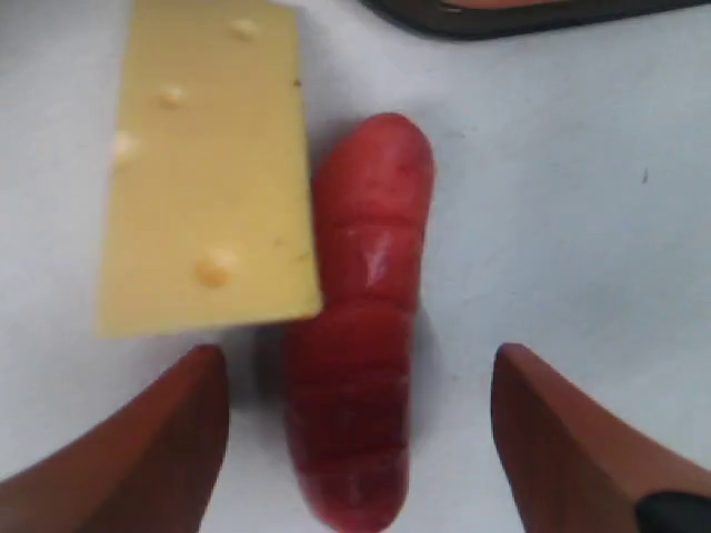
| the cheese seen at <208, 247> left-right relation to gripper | Left. |
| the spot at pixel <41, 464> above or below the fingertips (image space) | Below. |
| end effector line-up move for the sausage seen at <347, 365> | Left by 0.1 in, then up by 0.4 in. |
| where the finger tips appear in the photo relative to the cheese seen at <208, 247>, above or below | Below. |
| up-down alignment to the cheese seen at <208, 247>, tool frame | Up by 1.6 in. |
